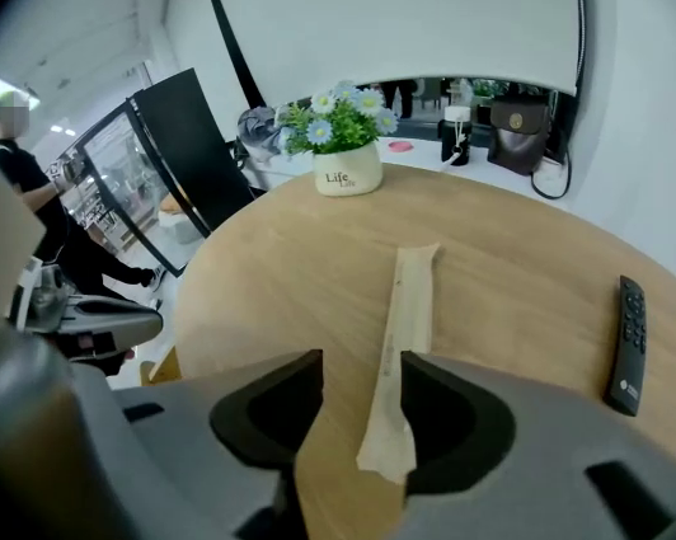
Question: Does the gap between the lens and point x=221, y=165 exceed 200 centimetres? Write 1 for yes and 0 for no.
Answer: 0

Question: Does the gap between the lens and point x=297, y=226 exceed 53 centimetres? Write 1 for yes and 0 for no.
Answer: 0

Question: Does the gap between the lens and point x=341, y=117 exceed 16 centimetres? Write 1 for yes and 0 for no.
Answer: 1

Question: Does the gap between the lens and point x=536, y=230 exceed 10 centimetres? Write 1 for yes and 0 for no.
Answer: 1

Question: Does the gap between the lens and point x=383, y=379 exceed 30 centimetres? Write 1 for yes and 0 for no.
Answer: 0

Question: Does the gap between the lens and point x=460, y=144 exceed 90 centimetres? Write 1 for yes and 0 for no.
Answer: 0

